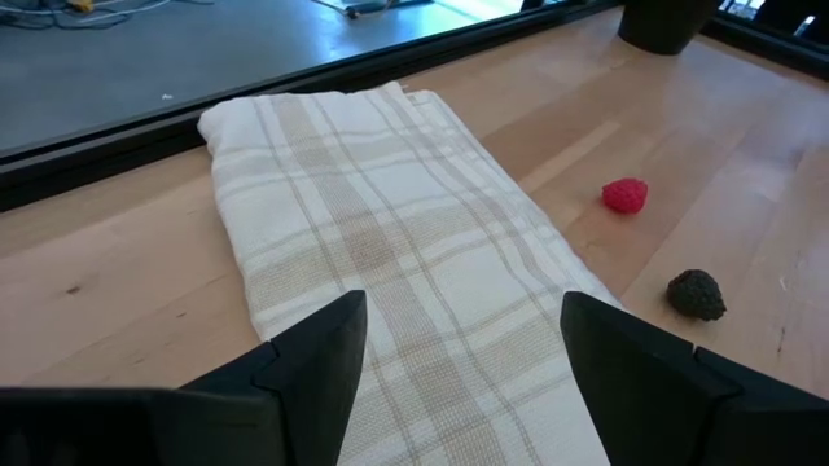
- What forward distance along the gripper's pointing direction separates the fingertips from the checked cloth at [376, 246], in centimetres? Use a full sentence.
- The approach depth from the fingertips to the checked cloth at [376, 246] is about 11.3 cm.
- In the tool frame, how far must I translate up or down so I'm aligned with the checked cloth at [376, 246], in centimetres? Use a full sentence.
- The up/down offset of the checked cloth at [376, 246] from the tool axis, in the tool frame, is 2.6 cm down.
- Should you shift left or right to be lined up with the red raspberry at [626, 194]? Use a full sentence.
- From the hand's current position, the red raspberry at [626, 194] is to the right.
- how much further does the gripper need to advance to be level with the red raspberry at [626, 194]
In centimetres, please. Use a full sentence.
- Depth-wise, along the approach, the red raspberry at [626, 194] lies in front of the fingers by 17.6 cm.
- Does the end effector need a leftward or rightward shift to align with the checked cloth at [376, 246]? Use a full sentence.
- From the hand's current position, the checked cloth at [376, 246] is to the left.
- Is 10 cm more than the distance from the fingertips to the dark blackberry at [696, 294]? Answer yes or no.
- no
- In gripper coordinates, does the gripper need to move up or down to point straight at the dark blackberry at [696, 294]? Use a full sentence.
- In gripper coordinates, pointing straight at the dark blackberry at [696, 294] requires the gripper to move down.
